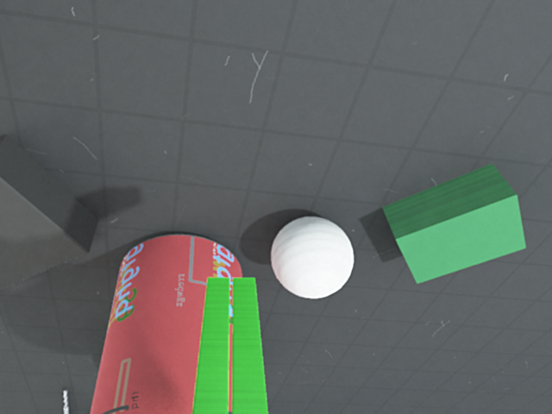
gripper to the ball: go left or go right? Reply in plain English. Should be right.
gripper to the can: go left or go right? Reply in plain English. Should be left.
gripper to the block near (457,223): go left or go right? Reply in plain English. Should be right.
gripper to the drill bit: go left or go right? Reply in plain English. Should be left.
